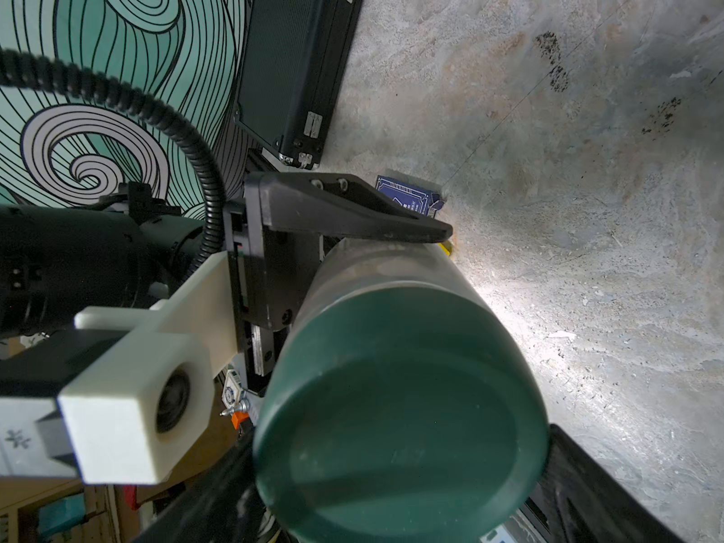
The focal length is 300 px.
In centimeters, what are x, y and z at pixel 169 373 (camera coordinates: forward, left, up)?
(9.4, 5.4, -2.7)

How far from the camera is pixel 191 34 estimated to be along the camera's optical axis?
52.9 cm

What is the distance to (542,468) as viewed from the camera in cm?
7.8

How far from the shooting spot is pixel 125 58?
0.506 meters

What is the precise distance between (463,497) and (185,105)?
68.9 cm

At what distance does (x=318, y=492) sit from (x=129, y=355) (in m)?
0.064

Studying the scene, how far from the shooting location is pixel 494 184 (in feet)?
0.977

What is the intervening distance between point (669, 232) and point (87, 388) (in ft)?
1.063

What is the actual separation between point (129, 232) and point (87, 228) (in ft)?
0.056

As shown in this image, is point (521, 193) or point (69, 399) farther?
point (521, 193)

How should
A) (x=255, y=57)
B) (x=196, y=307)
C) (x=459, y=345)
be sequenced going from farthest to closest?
1. (x=255, y=57)
2. (x=196, y=307)
3. (x=459, y=345)

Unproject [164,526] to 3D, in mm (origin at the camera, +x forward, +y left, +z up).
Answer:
(68, 39, -48)

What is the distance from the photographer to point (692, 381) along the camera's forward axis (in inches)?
7.70

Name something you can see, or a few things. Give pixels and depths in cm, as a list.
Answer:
- green lid (402,423): 7.3 cm

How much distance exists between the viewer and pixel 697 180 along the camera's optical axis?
189 mm

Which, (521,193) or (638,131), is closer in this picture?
(638,131)

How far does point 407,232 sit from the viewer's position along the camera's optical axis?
0.409 feet

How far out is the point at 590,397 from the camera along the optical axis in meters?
0.243
